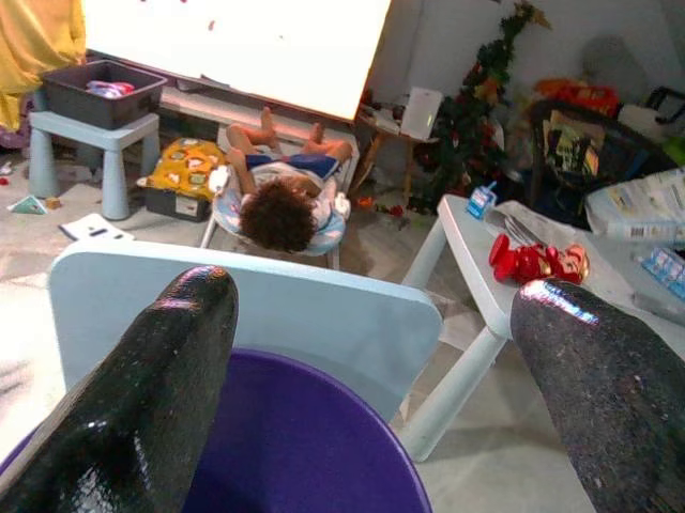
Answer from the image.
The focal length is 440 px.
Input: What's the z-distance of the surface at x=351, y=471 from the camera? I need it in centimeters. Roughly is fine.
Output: 39 cm
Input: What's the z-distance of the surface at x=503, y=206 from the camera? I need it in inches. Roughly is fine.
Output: 46 in
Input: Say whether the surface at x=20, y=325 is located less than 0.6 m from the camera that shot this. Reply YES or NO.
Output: NO
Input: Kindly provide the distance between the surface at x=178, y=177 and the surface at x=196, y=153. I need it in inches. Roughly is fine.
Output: 6 in
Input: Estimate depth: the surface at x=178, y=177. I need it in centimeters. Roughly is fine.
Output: 143 cm
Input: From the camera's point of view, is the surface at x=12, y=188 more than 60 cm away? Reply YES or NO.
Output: YES
